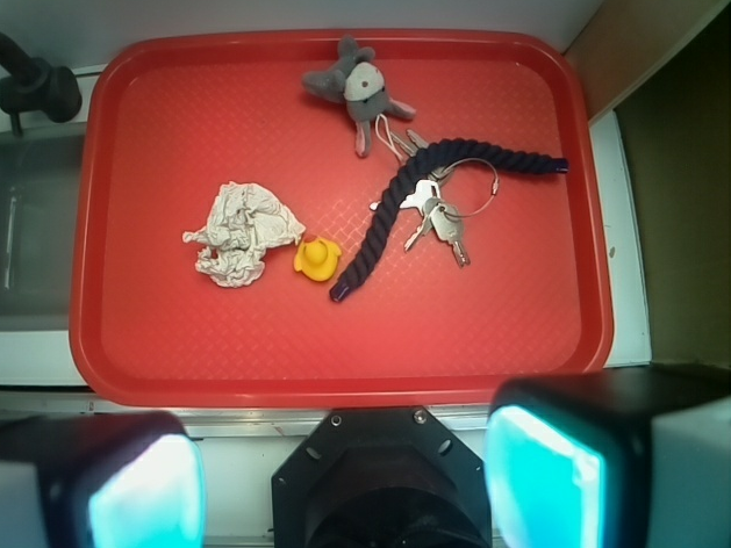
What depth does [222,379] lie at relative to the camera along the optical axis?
0.277 meters

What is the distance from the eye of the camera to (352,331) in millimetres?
288

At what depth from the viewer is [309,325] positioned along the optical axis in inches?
11.30

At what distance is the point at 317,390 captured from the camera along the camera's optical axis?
0.269 meters

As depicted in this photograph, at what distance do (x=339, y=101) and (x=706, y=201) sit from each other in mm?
279

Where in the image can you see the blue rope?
[378,229]

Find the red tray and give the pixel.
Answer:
(343, 388)

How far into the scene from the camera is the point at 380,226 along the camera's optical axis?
0.933 ft

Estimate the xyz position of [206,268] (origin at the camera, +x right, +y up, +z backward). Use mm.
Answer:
(-115, 4, -272)

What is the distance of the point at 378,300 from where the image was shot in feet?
0.962

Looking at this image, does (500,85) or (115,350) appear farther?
(500,85)

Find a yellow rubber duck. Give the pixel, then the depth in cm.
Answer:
(319,258), 27.7 cm

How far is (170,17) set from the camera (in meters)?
0.289

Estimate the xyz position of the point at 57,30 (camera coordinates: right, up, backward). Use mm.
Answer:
(-254, 203, -277)

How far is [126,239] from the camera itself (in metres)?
0.288

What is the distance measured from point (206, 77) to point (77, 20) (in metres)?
0.112

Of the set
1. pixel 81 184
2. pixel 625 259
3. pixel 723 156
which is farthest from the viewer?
pixel 625 259

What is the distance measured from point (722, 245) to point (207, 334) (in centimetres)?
37.0

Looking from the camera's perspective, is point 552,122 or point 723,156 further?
point 552,122

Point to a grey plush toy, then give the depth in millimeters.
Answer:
(358, 87), 281 millimeters

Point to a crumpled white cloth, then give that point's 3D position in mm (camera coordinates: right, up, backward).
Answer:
[238, 231], at (-91, 31, -273)

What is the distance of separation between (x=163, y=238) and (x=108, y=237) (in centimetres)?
4.5
